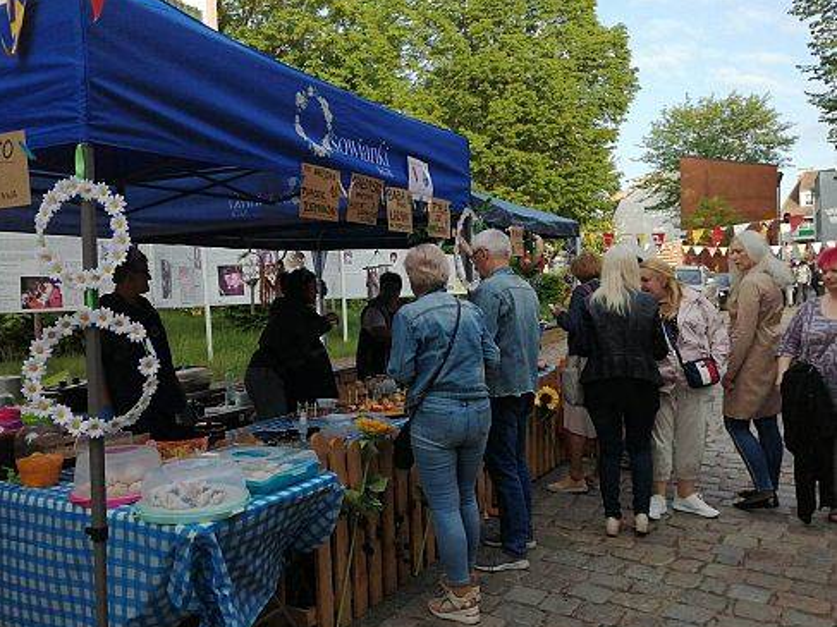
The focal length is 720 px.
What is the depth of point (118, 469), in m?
2.863
